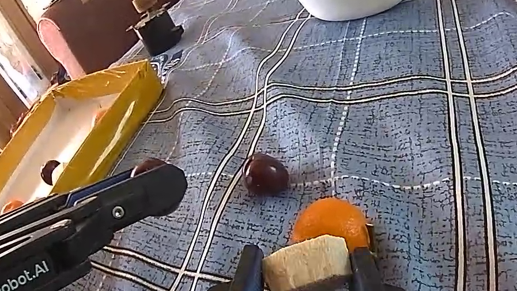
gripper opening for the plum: 27 millimetres
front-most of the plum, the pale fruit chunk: the pale fruit chunk
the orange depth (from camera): 148 millimetres
